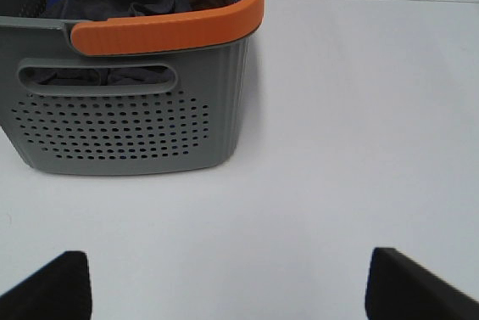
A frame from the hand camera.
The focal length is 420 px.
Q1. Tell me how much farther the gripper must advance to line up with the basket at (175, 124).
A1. 0.27 metres

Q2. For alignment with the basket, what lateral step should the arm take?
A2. 0.04 metres to the left

